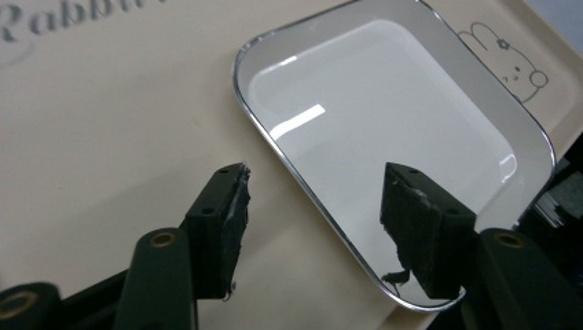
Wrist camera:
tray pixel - [103, 124]
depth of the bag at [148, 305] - not in this picture
